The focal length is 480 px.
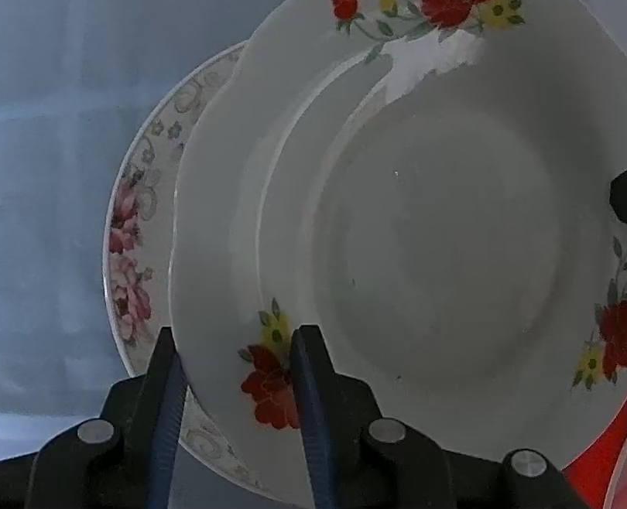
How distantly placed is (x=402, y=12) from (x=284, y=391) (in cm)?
10.6

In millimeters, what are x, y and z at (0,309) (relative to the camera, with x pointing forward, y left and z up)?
(166, 128, -26)

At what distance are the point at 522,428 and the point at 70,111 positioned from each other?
222 millimetres

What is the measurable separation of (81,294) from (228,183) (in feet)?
0.34

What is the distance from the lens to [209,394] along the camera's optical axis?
0.11 m

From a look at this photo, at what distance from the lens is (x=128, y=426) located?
78 millimetres

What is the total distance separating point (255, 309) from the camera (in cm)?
12.0

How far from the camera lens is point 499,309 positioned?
0.15 m

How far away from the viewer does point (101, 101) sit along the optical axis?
0.604 feet

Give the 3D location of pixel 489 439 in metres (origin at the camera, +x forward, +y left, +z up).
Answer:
(0.148, -0.062, -0.064)

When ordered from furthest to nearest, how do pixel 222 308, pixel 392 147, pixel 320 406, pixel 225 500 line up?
pixel 225 500 > pixel 392 147 > pixel 222 308 > pixel 320 406

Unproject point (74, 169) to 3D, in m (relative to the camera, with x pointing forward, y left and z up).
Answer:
(0.179, 0.099, 0.035)

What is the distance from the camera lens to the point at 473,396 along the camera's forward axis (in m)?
0.15

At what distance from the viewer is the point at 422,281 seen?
14.6 centimetres

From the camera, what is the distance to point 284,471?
0.390 ft

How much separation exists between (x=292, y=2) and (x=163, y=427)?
9.8cm

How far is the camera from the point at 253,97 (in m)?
0.11

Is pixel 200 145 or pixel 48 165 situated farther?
pixel 48 165

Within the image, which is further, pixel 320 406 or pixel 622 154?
pixel 622 154

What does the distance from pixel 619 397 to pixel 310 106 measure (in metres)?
0.15

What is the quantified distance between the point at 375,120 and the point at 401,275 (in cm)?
4.7

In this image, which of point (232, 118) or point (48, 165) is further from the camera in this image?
point (48, 165)

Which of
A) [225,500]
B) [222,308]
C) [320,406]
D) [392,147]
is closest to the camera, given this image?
[320,406]
